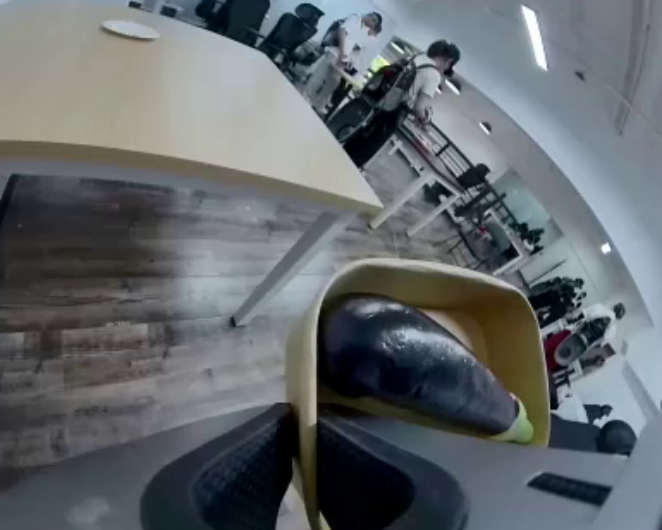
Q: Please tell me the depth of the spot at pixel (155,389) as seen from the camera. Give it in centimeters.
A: 69.8 cm
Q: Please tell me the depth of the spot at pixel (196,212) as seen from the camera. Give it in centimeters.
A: 121.4 cm
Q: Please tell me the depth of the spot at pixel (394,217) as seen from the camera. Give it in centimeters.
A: 284.3 cm
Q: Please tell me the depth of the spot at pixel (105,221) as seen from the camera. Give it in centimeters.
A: 87.3 cm
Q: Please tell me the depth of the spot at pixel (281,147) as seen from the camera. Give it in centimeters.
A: 48.0 cm
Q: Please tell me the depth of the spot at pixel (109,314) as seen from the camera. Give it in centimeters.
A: 71.7 cm
